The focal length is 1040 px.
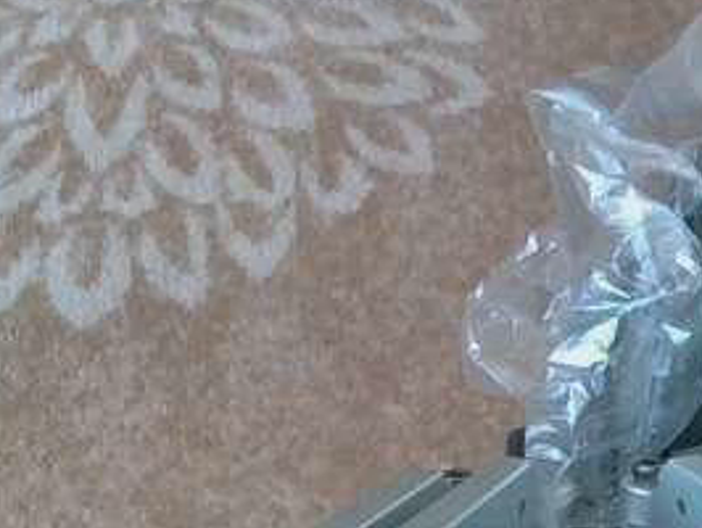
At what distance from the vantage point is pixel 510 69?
1.942ft

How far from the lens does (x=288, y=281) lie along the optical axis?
0.532 meters

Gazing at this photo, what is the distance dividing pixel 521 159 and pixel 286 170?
12.6cm

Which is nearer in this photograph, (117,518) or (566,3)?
(117,518)

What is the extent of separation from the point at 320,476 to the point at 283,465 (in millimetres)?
17

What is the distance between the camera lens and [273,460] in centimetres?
48.8

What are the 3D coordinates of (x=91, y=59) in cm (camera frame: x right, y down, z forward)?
(-14.3, -11.5, 60.9)

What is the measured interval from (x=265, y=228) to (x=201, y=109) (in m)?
0.086

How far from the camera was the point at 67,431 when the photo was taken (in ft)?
1.644

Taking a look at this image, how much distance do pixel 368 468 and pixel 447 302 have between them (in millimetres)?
93

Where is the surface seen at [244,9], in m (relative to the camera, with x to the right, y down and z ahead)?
(-0.061, -0.150, 0.623)

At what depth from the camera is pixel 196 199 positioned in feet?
1.834

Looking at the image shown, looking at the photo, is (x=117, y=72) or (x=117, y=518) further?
(x=117, y=72)

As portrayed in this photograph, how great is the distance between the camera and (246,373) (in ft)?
1.670

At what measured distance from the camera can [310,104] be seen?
0.586m

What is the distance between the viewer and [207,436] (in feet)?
1.624

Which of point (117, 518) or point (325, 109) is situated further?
point (325, 109)

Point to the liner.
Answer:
(608, 310)
